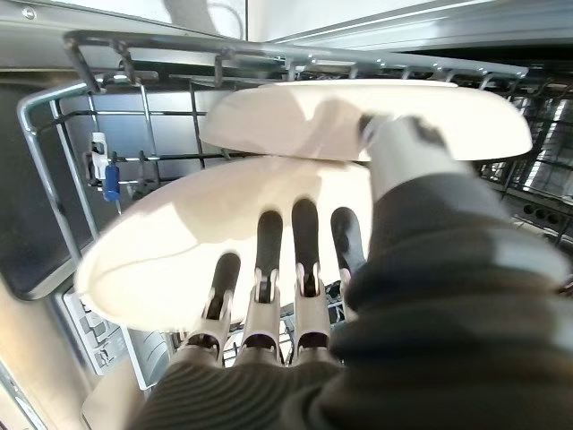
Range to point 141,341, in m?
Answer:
0.308 m
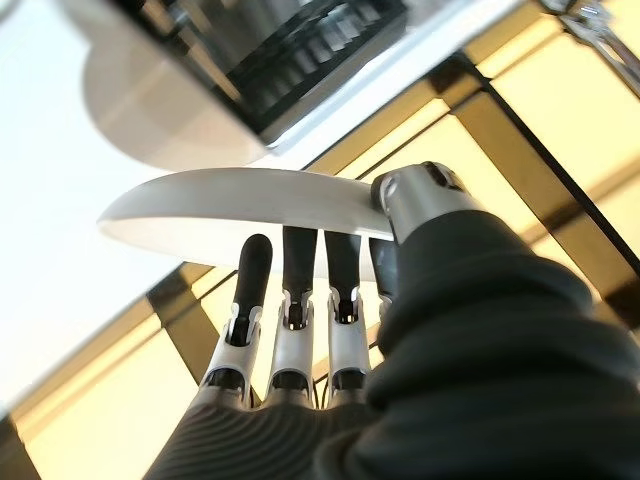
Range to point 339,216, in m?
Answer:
0.105 m
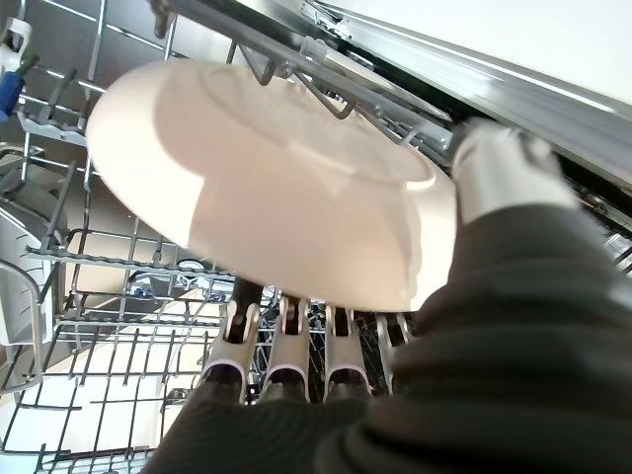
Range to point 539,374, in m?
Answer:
0.043 m
